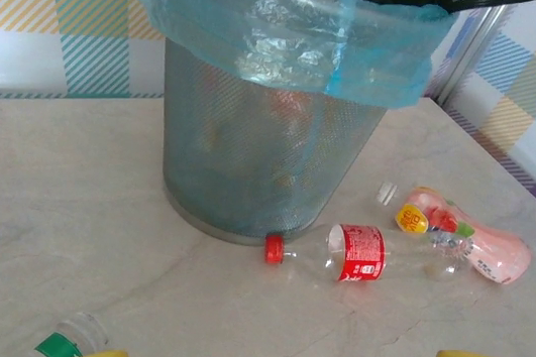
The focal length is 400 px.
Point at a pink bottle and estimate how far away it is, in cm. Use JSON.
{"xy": [487, 259], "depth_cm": 49.8}
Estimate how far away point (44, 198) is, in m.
0.434
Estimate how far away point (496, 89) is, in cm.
82.6
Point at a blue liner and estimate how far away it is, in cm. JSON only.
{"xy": [285, 29], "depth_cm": 25.3}
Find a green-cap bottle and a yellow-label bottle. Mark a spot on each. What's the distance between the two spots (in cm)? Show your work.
Green-cap bottle: pixel (63, 344), depth ≈ 29.6 cm
Yellow-label bottle: pixel (418, 213), depth ≈ 50.8 cm
Gap in the image plane ≈ 35.7 cm
Depth gap = 50.8 - 29.6 = 21.2 cm
Total distance = √(gap in the image plane² + depth gap²) = √(35.7² + 21.2²) = 41.5 cm
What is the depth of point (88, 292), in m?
0.373
